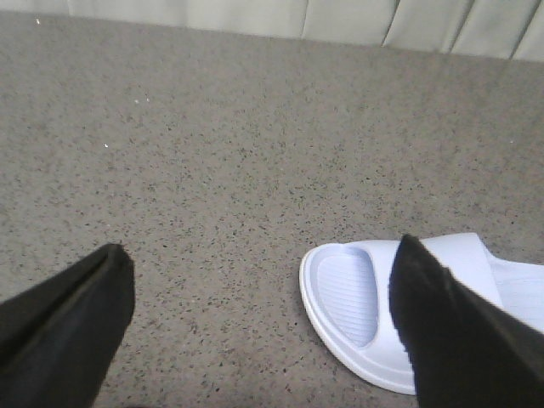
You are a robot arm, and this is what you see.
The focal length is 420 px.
The depth of the point at (465, 24) is 579mm.
Measured from the camera, the farther of the point at (458, 286) and the point at (290, 16) is the point at (290, 16).
Of the point at (102, 19) and the point at (144, 187), the one farther from the camera is the point at (102, 19).
The real-world distance between the point at (343, 240) and the point at (465, 24) is approximately 406mm.
